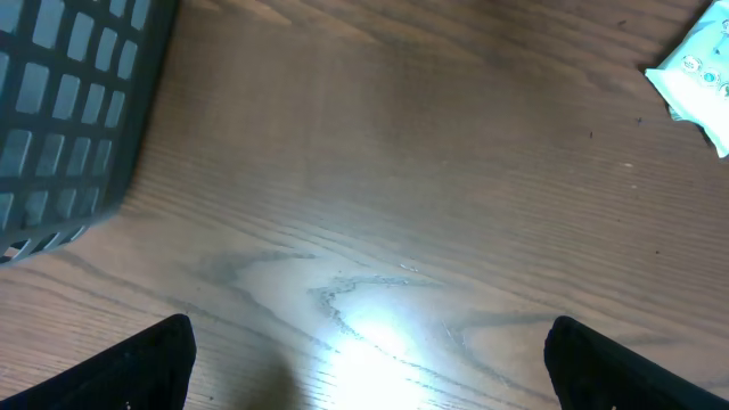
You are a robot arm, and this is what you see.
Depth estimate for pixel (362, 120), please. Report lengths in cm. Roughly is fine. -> 30 centimeters.
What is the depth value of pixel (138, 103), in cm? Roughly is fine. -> 29 centimeters.
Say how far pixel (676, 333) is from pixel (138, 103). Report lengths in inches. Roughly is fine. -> 18 inches.
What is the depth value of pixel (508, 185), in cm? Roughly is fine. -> 30 centimeters.
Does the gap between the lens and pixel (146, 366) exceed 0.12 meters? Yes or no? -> No.
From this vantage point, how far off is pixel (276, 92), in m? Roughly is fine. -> 0.30 meters.
